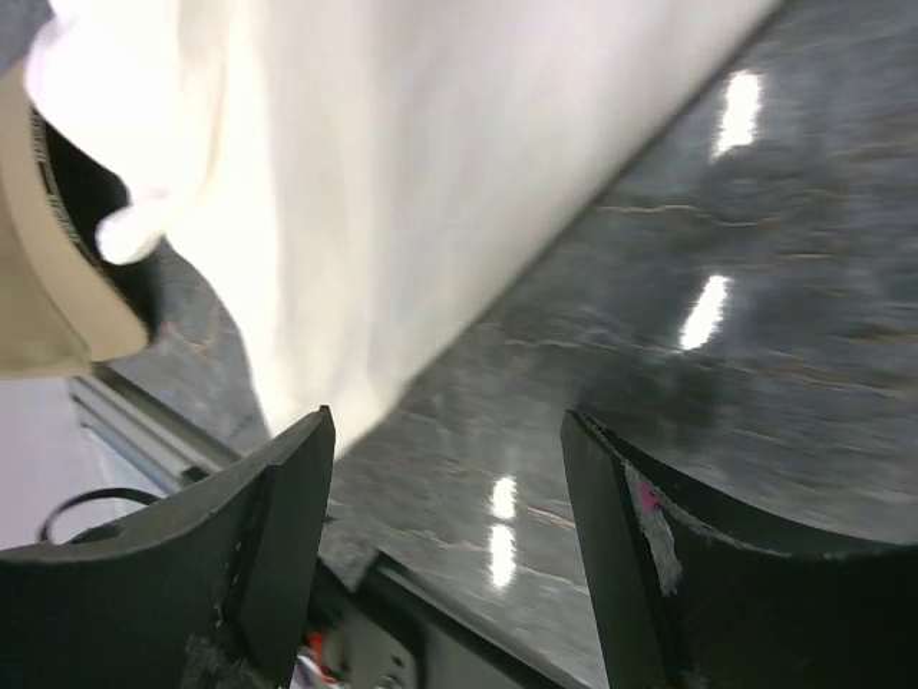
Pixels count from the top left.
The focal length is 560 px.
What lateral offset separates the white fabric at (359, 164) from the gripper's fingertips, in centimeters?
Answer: 2.5 centimeters left
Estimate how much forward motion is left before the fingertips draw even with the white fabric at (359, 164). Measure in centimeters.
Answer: 6.0 centimeters
